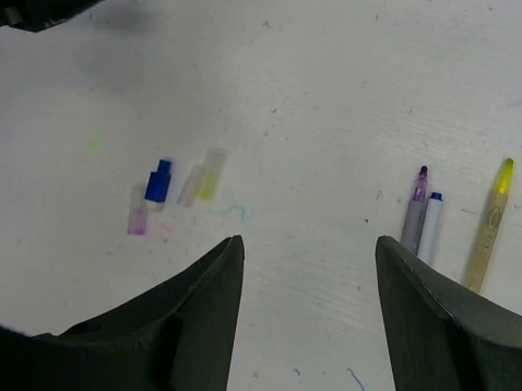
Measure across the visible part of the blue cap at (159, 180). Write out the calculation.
Real span ≈ 3.4 cm
Opposite edges: (154, 202), (164, 159)
Span in pixels = √((164 - 154)² + (202 - 159)²) = 44 px
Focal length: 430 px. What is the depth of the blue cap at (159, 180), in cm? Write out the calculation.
Distance from the camera = focal length × real span / span in pixels = 430 × 3.4 / 44 = 33.2 cm
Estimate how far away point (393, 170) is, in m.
0.310
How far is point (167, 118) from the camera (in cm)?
34.6
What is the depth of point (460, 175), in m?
0.302
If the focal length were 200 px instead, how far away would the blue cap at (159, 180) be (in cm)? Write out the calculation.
Distance from the camera = focal length × real span / span in pixels = 200 × 3.4 / 44 = 15.5 cm
